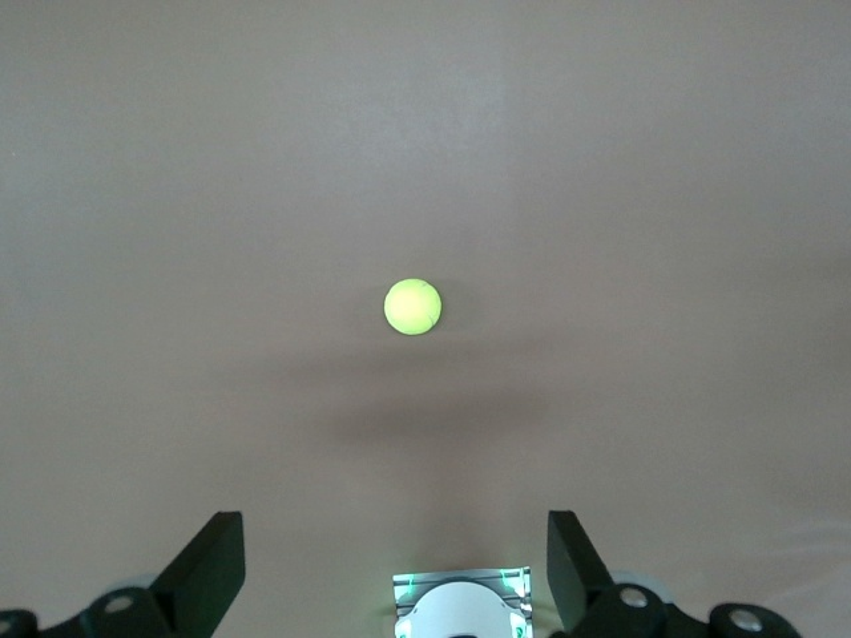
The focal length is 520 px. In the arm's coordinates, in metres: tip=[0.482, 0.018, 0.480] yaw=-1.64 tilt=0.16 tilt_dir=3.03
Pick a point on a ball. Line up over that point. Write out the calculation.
Ball: at (414, 307)
Spot straight below the gripper: (422, 282)
Error right in the picture ~ -0.010 m
Error up in the picture ~ -0.026 m
Picture right, in the arm's axes = (cos(yaw), sin(yaw)) = (cos(-1.64), sin(-1.64)) = (-0.069, -0.998)
Picture up, in the arm's axes = (-sin(yaw), cos(yaw)) = (0.998, -0.069)
Move = error right * picture right + error up * picture up = -0.010 * (-0.069, -0.998) + (-0.026) * (0.998, -0.069) = (-0.025, 0.012) m
Target = tip + move = (0.482, 0.018) + (-0.025, 0.012) = (0.457, 0.030) m
Length of the move = sqrt((-0.025)**2 + 0.012**2) = 0.028 m
Lined up before moving (within 0.02 m)? 0.028 >= 0.02, so no
